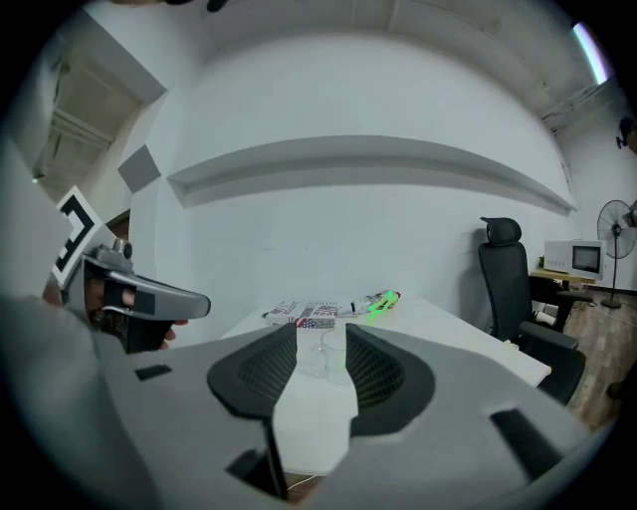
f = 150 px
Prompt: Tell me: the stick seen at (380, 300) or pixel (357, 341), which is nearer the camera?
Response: Pixel (357, 341)

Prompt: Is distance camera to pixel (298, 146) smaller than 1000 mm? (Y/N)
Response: Y

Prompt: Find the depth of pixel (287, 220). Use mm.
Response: 717 mm

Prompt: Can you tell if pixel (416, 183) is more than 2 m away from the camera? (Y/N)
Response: N

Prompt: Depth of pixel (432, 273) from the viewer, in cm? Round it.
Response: 66 cm

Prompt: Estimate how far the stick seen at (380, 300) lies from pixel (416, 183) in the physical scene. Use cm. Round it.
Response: 64 cm

